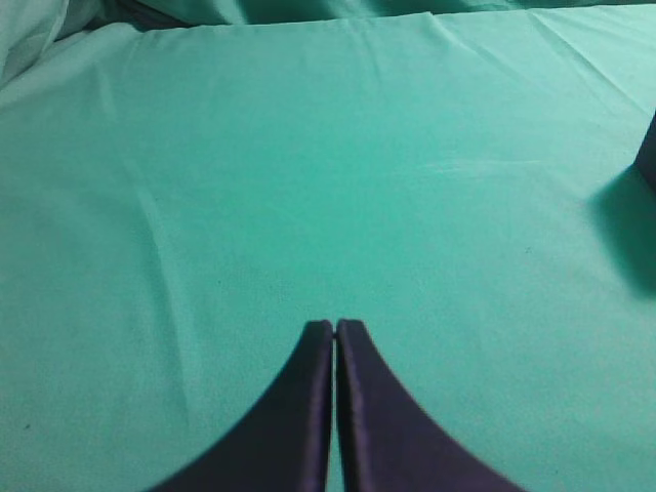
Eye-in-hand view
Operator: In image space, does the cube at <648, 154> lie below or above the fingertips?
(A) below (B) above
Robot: B
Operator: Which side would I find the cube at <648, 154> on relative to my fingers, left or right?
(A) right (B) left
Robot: A
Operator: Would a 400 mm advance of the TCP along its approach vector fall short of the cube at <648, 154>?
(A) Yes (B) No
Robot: B
